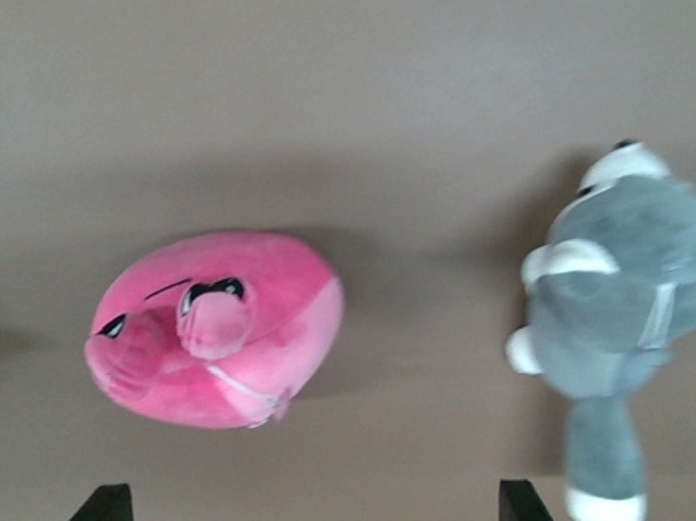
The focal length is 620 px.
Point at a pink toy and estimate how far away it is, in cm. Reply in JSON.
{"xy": [214, 327], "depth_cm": 34.8}
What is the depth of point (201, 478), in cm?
58.3
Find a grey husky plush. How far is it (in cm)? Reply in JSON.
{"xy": [645, 260], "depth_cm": 36.5}
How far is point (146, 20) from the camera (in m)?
0.49
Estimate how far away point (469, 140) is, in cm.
50.1
